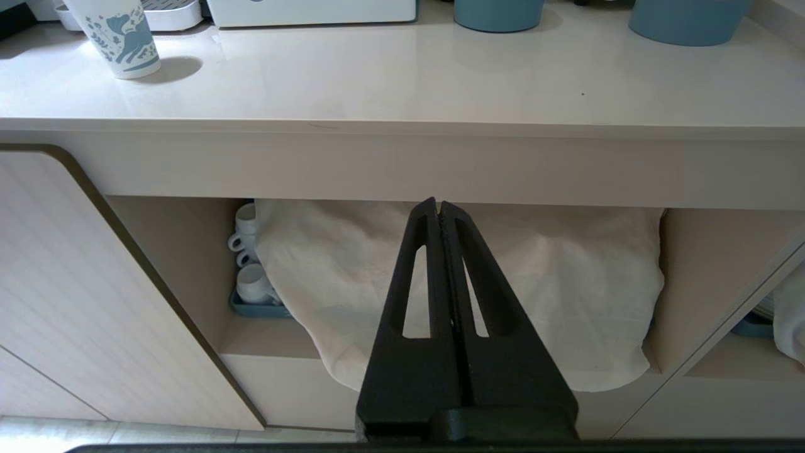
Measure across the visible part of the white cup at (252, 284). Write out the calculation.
Physical span ≈ 7.6 cm
Endpoints: (243, 268), (262, 302)
Span in pixels = √((262 - 243)² + (302 - 268)²) = 39 px
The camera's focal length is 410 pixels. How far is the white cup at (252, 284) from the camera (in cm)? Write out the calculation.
Depth = focal length × physical span / span in pixels = 410 × 7.6 / 39 = 79.9 cm
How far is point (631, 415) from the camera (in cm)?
83.0
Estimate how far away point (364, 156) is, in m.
0.413
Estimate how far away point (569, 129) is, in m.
0.375
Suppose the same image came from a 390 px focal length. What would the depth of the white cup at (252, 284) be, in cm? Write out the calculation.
Depth = focal length × physical span / span in pixels = 390 × 7.6 / 39 = 76.0 cm
